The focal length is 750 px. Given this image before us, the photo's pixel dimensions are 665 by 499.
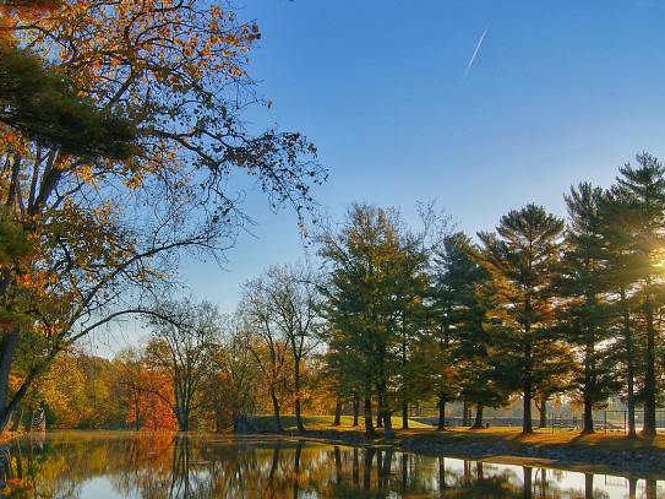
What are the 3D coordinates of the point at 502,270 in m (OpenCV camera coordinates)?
(8.77, 1.17, 40.11)

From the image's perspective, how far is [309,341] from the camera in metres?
52.6

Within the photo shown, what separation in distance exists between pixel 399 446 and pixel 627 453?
1238 centimetres

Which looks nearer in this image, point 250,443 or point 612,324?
point 612,324

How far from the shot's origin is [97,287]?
576 inches

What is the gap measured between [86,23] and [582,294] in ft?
101

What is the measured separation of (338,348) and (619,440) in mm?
14947

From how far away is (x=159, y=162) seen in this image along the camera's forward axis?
28.2 feet

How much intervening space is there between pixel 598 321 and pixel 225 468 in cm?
1862

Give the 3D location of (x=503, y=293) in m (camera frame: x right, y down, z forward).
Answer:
(8.67, 2.34, 39.25)

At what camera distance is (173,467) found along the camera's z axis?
2658 centimetres

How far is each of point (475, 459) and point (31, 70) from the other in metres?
30.2

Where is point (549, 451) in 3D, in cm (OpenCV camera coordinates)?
(929, 878, 3275)

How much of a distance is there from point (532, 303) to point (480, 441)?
7.60 m

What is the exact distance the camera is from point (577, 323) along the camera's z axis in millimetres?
36891

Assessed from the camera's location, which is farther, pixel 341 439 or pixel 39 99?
pixel 341 439

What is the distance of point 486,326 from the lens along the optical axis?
3825 cm

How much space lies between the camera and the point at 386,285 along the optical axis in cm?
3921

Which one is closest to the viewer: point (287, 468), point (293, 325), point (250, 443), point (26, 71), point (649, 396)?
point (26, 71)

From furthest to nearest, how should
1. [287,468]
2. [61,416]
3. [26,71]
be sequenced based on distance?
[61,416], [287,468], [26,71]

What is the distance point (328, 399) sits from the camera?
55207 millimetres

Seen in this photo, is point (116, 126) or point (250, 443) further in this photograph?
point (250, 443)

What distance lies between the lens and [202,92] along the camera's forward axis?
900 centimetres
